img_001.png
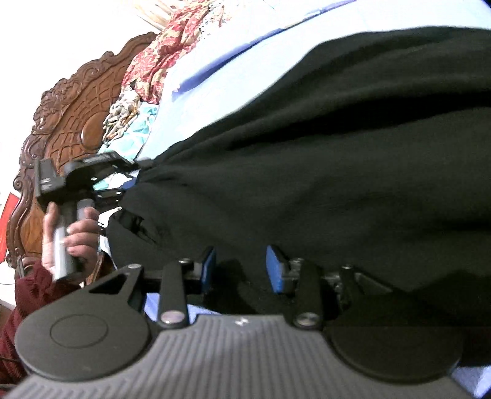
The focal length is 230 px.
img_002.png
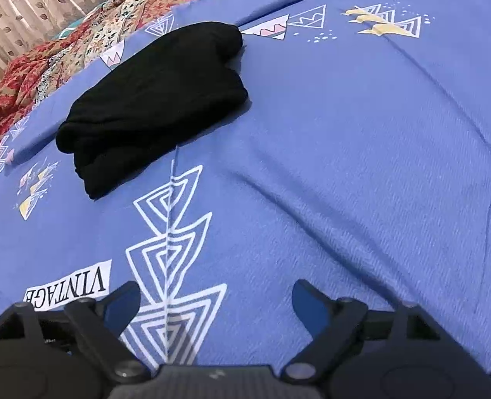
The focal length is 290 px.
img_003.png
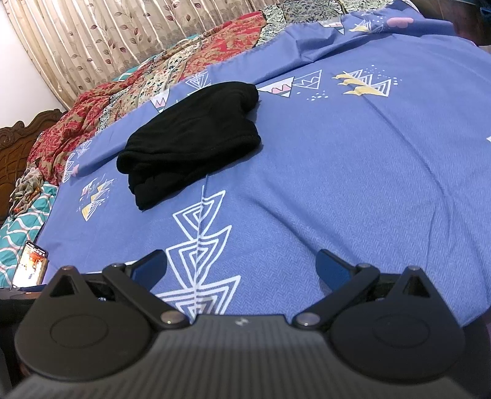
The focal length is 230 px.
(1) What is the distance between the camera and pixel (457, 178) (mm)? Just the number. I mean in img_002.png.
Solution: 139
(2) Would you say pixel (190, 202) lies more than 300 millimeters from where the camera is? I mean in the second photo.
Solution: no
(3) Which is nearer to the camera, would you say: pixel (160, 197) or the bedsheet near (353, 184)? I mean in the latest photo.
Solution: bedsheet near (353, 184)
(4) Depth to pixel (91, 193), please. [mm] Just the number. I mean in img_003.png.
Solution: 501
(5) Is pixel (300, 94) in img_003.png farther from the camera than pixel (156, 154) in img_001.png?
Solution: no
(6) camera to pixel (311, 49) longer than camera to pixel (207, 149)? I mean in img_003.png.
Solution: yes
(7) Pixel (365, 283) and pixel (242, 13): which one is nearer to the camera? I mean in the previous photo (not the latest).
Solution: pixel (365, 283)
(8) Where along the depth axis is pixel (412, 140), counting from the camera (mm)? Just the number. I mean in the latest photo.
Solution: 184
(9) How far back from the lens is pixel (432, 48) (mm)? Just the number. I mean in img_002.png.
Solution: 207
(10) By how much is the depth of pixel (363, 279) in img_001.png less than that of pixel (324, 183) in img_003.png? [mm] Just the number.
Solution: 130
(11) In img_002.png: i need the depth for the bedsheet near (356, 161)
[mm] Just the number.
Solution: 178
